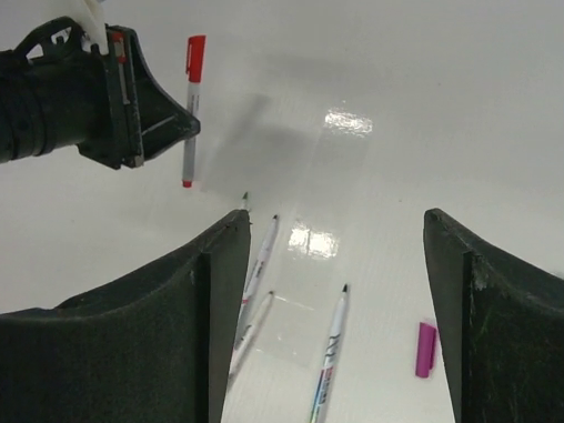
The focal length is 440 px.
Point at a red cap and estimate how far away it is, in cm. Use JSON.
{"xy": [194, 50], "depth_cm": 37.7}
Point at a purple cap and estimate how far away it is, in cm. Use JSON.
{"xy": [426, 332], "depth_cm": 35.0}
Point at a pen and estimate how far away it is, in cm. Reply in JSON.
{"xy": [321, 404], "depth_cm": 35.8}
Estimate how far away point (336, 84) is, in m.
0.42
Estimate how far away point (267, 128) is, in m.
0.43
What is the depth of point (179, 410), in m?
0.09
